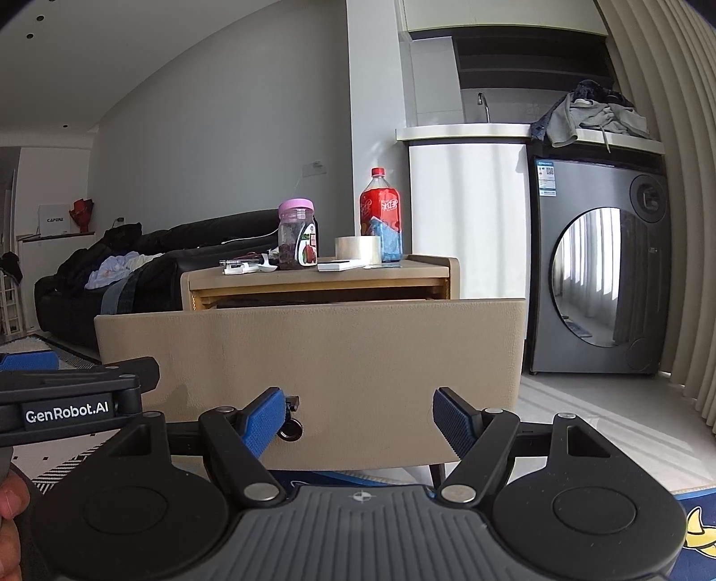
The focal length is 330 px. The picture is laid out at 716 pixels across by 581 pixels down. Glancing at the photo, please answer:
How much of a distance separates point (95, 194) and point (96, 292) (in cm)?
295.5

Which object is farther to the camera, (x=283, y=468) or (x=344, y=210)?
(x=344, y=210)

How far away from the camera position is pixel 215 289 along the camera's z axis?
0.515 meters

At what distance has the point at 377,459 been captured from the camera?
0.934ft

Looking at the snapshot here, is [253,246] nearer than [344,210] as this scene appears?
Yes

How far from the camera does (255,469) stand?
64 millimetres

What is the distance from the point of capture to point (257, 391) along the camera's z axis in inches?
10.58

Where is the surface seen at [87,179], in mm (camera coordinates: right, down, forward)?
(-3723, -1880, 3129)

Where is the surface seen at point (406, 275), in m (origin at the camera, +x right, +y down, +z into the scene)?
(0.071, -0.062, 0.496)

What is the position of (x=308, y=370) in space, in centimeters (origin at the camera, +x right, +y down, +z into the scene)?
(-4.1, 4.3, 26.6)

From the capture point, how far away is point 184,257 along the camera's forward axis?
1.032 meters

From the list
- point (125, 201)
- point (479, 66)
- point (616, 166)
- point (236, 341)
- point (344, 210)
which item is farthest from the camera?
point (125, 201)

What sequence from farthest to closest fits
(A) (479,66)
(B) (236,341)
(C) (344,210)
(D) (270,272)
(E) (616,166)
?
(C) (344,210)
(A) (479,66)
(E) (616,166)
(D) (270,272)
(B) (236,341)

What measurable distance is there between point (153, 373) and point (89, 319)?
187.2 cm

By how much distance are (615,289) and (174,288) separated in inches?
61.66

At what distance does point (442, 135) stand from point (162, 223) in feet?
8.372

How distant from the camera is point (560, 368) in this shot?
1078mm

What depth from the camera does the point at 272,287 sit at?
1.687 ft

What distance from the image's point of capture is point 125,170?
2.707 metres

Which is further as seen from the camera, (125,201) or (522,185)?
(125,201)

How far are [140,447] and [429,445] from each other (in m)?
0.259

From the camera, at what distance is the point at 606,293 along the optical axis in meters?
0.964

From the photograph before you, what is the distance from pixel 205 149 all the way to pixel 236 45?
96.2 centimetres
